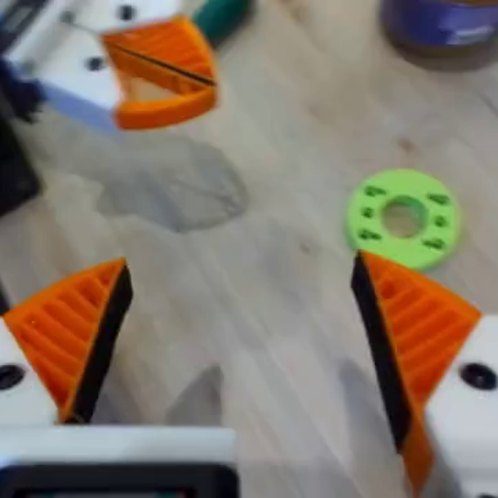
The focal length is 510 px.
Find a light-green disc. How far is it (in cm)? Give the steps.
Location: (406, 187)
Endpoints: (350, 197), (458, 234)
Size in pixels = sqrt((458 - 350)^2 + (234 - 197)^2) = 114 px
Real size ≈ 8.9 cm
Distance from the camera = focal length * real size / size in pixels = 510 * 8.9 / 114 = 39.8 cm
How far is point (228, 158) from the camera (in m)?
0.462
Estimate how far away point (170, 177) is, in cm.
46.2
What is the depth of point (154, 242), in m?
0.444
